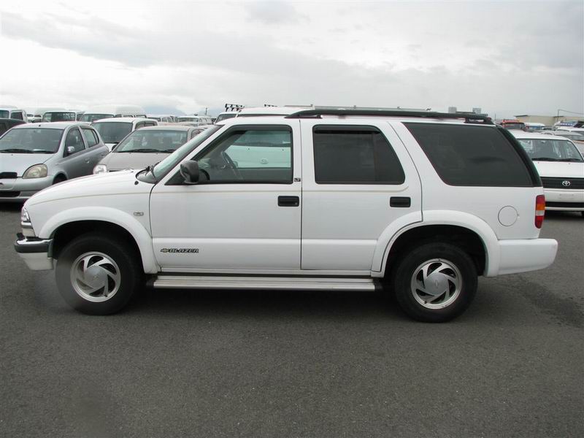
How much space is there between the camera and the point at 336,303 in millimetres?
5117

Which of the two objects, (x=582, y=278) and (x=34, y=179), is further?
(x=34, y=179)

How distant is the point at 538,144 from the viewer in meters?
11.6

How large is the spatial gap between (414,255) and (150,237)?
93.1 inches

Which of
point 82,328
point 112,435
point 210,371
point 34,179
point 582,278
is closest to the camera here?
point 112,435

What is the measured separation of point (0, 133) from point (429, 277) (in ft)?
47.5

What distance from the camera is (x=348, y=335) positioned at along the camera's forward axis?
432 centimetres

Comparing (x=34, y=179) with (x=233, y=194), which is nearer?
(x=233, y=194)

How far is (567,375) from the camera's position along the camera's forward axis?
3.71 meters

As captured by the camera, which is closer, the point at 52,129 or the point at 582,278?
the point at 582,278

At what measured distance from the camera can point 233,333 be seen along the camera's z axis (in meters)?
4.31

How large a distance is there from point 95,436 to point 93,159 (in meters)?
9.59

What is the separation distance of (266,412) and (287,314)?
5.47 feet

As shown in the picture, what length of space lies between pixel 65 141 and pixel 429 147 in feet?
28.5

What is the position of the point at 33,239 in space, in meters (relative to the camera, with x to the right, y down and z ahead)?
(-2.39, 0.19, 4.59)

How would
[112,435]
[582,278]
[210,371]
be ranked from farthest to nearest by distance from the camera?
[582,278] > [210,371] > [112,435]

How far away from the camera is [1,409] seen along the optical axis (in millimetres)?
3113

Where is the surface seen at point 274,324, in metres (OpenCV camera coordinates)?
(-0.16, 0.96, 4.52)

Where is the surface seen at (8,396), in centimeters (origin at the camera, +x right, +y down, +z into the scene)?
(-185, 116, 326)

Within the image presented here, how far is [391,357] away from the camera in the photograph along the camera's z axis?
391 cm

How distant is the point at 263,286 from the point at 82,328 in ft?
5.26

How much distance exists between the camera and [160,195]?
441cm

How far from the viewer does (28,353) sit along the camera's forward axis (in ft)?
12.6
